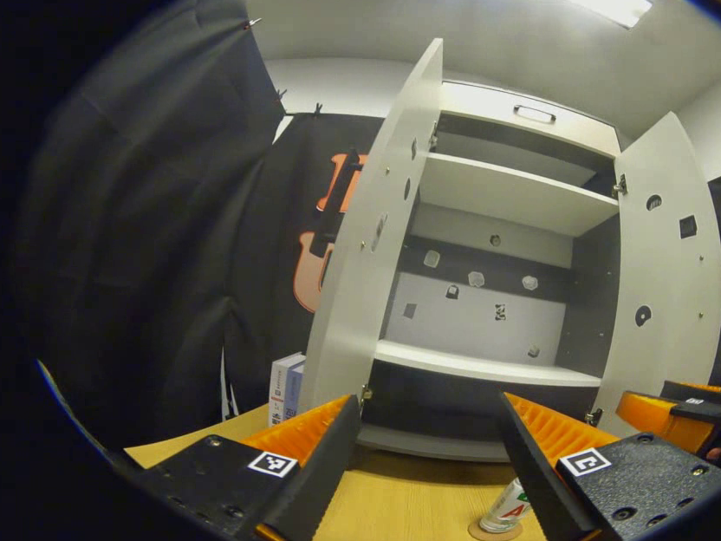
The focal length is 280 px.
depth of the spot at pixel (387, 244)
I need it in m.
~0.380m
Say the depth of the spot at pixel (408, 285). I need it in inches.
~29.3in
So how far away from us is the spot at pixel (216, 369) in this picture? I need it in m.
~0.837m
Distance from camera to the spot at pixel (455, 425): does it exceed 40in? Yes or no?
no
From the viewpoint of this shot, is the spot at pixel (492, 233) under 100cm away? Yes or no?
yes
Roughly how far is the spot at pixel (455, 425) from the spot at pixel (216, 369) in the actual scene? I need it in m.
~0.797m
